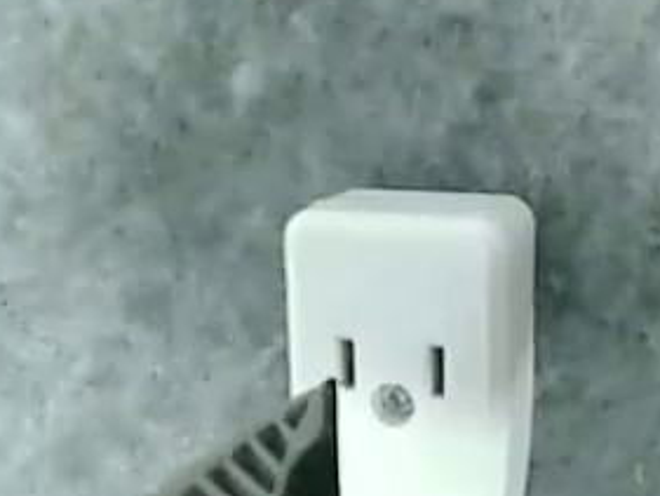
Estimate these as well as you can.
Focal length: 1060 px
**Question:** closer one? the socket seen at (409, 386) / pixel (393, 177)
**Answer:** socket seen at (409, 386)

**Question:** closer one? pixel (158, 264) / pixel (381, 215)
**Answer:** pixel (381, 215)

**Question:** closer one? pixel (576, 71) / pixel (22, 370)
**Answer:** pixel (576, 71)

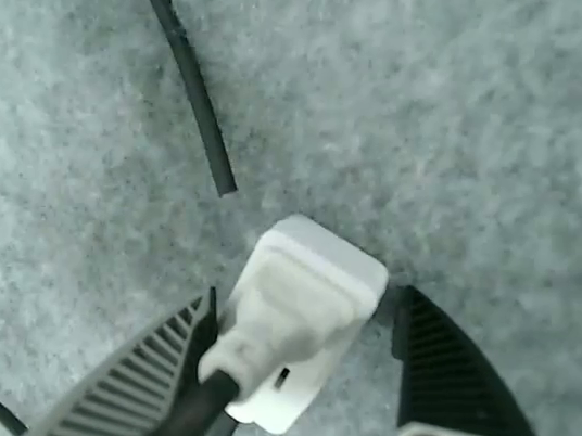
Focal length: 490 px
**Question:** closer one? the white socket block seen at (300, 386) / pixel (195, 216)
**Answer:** white socket block seen at (300, 386)

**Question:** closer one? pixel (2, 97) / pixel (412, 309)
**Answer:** pixel (412, 309)

